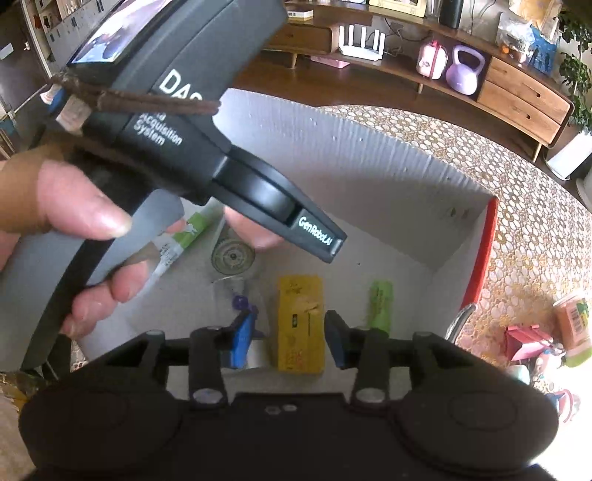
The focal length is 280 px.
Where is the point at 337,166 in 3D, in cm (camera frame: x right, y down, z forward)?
(3.8, -6.9, 21.4)

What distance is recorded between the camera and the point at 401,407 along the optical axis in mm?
50

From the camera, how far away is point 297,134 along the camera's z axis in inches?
8.39

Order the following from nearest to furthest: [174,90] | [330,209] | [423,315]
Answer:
1. [174,90]
2. [423,315]
3. [330,209]

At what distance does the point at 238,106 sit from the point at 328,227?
17.1 cm

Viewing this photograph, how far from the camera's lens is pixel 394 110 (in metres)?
0.370

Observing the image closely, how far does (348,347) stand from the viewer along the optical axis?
0.306 ft

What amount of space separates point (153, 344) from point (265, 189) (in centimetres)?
6.6

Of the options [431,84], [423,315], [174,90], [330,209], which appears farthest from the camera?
[431,84]

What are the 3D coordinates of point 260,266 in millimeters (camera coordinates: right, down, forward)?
(-26, 12, 232)

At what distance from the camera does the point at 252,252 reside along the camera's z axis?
0.230 metres

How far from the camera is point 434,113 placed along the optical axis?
3.935ft

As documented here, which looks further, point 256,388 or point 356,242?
point 356,242

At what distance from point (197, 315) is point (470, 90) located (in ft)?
5.002

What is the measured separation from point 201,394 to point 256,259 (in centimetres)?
17.6

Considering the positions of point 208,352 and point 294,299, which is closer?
point 208,352

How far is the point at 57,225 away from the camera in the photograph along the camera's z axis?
0.217 feet

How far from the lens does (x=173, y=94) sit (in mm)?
62

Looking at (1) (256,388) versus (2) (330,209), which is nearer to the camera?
(1) (256,388)

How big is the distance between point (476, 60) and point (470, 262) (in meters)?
1.450

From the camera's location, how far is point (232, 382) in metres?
0.192

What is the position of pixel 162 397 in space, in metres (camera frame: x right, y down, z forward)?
(-0.029, 0.033, 0.052)

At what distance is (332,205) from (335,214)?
1.1 cm
